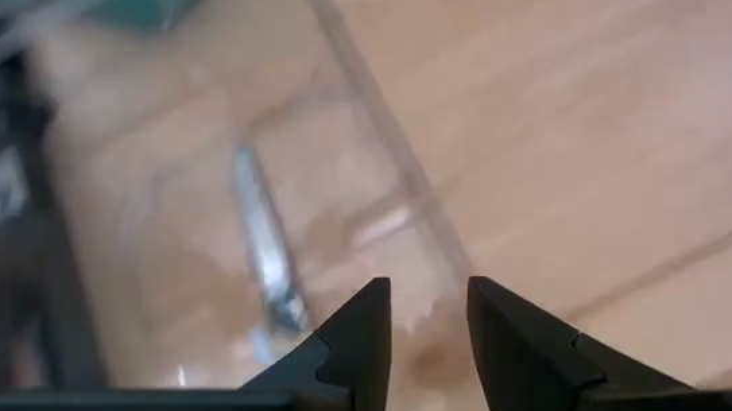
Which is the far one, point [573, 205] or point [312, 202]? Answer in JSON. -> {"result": "point [312, 202]"}
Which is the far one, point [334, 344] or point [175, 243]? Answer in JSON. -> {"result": "point [175, 243]"}
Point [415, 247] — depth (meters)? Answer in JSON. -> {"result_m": 0.207}
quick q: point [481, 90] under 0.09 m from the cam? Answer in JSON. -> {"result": false}
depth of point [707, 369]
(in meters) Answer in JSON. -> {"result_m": 0.168}
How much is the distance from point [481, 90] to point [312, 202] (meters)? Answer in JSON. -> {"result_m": 0.101}
